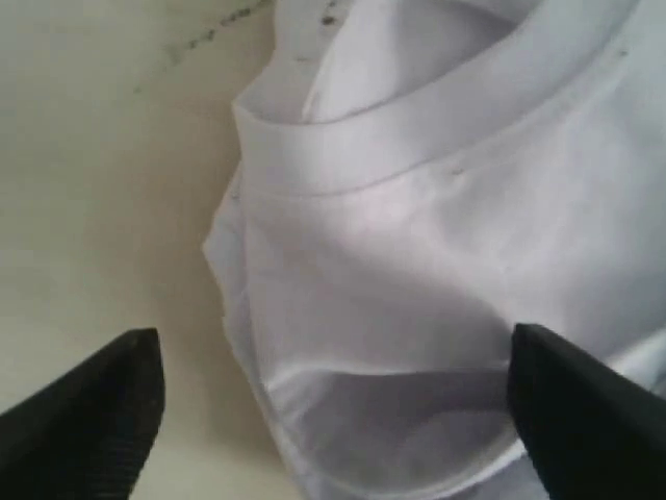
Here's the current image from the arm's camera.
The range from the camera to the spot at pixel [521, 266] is 0.138 m.
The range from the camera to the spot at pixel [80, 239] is 0.139 m.
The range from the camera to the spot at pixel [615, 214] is 0.138 m.
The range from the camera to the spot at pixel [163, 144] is 0.132 m.
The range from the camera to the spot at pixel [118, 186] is 0.135 m.
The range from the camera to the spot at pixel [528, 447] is 0.110 m.
